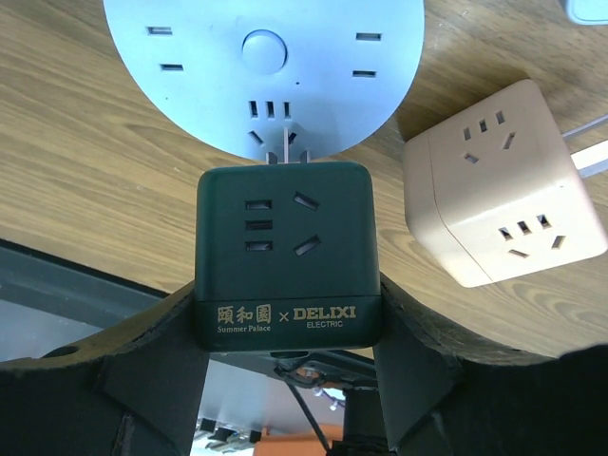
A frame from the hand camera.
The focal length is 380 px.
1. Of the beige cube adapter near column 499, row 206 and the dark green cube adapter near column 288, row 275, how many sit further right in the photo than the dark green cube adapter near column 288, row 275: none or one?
one
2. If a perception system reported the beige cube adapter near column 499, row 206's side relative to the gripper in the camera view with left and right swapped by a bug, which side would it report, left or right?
left
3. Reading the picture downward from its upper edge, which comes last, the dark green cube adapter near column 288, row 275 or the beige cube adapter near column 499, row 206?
the dark green cube adapter
